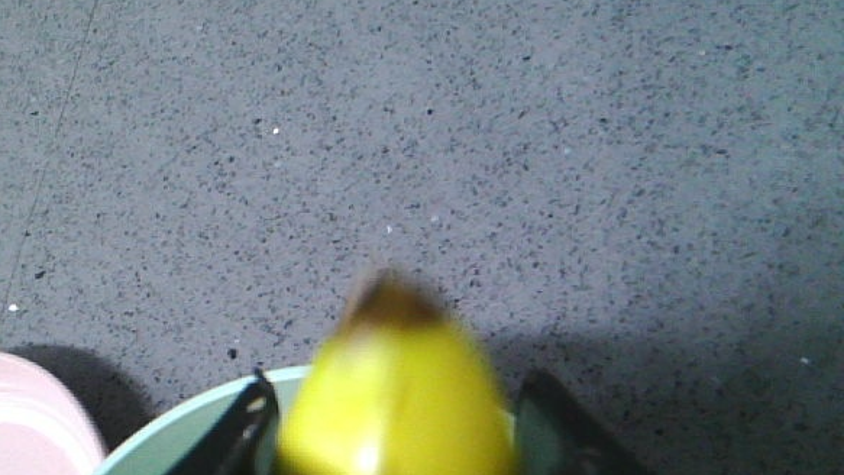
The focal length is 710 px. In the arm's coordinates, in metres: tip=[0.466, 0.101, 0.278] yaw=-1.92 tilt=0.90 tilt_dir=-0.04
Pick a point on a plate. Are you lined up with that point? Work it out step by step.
Plate: pixel (9, 445)
Spot straight below the gripper: (390, 428)
Gap right in the picture ≈ -0.232 m
Gap up in the picture ≈ 0.043 m (measured parallel to the ground, though from here the point appears below the landing spot)
Picture right, in the arm's axes = (cos(yaw), sin(yaw)) = (cos(-1.92), sin(-1.92)) = (-0.342, -0.940)
Picture up, in the arm's axes = (-sin(yaw), cos(yaw)) = (0.940, -0.342)
Move = gap right * picture right + gap up * picture up = -0.232 * (-0.342, -0.940) + 0.043 * (0.940, -0.342) = (0.120, 0.203) m
New position = tip + move = (0.466, 0.101) + (0.120, 0.203) = (0.586, 0.304) m
Length of the move = sqrt(0.120^2 + 0.203^2) = 0.236 m
Lined up (within 0.02 m)? 0.236 >= 0.02, so no
